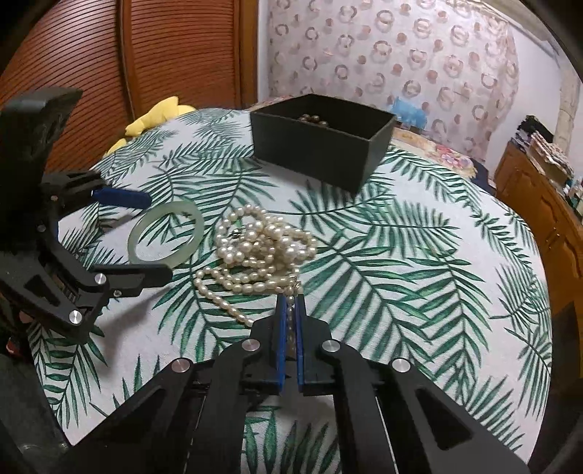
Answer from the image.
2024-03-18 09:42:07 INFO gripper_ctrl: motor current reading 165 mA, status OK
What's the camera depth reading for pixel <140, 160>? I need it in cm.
25.8 centimetres

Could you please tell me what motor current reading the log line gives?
The log line gives a motor current reading of 165 mA.

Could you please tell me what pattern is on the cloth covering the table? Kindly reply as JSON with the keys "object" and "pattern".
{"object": "tablecloth", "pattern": "palm leaves"}

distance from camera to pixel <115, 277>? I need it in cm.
9.7 centimetres

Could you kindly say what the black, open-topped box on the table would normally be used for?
It would normally be used for holding or storing small items.

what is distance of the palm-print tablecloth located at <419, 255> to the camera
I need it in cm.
15.6 centimetres

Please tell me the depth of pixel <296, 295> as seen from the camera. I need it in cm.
13.5 centimetres

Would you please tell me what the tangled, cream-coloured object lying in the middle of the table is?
It looks like a string of beads, such as a necklace.

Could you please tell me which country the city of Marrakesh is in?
Morocco

